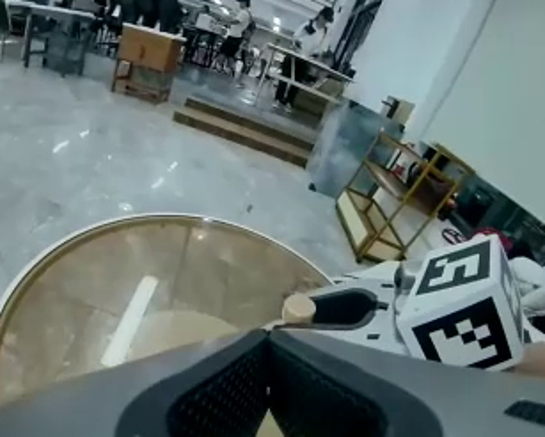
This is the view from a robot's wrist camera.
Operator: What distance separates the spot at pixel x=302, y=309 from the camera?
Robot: The depth is 0.24 m.
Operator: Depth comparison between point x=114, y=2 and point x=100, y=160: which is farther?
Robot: My answer is point x=114, y=2.
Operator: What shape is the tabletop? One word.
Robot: Round
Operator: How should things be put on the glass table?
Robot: Set them down gently so the glass doesn't get scratched or cracked.
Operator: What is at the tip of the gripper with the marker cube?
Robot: A small tan object with a rounded top is at its tip.
